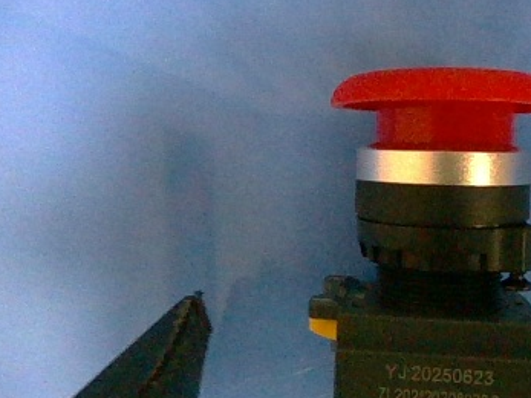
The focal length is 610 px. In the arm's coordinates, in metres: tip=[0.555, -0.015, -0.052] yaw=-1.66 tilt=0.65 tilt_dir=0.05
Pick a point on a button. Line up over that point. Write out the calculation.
Button: at (444, 239)
Spot straight below the gripper: (386, 300)
Offset right in the picture ≈ 0.009 m
Offset up in the picture ≈ 0.011 m
Picture right, in the arm's axes = (cos(yaw), sin(yaw)) = (cos(-1.66), sin(-1.66)) = (-0.089, -0.996)
Picture up, in the arm's axes = (-sin(yaw), cos(yaw)) = (0.996, -0.089)
Move = offset right × picture right + offset up × picture up = 0.009 × (-0.089, -0.996) + 0.011 × (0.996, -0.089) = (0.010, -0.010) m
Goal = tip + move = (0.555, -0.015) + (0.010, -0.010) = (0.565, -0.025) m
Distance to move = √(0.010² + (-0.010)²) = 0.014 m
Lined up before moving (within 0.02 m)? 0.014 < 0.02, so yes
